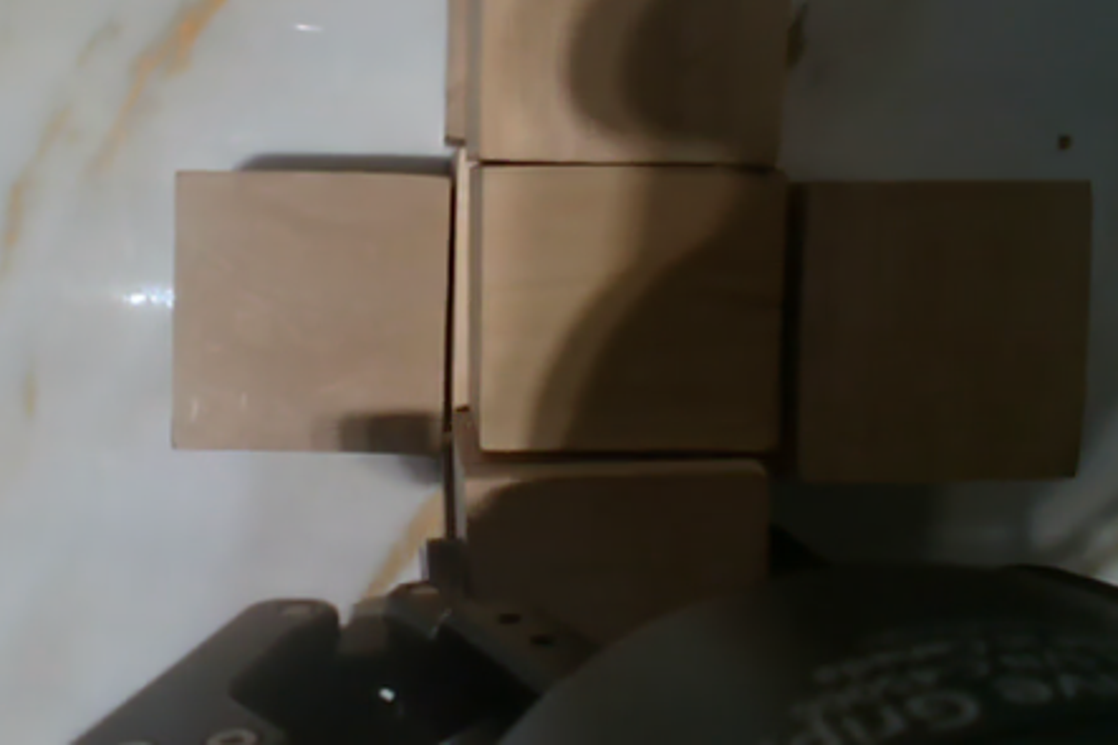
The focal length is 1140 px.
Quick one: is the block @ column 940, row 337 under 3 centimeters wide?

Nope.

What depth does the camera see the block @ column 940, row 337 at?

191 millimeters.

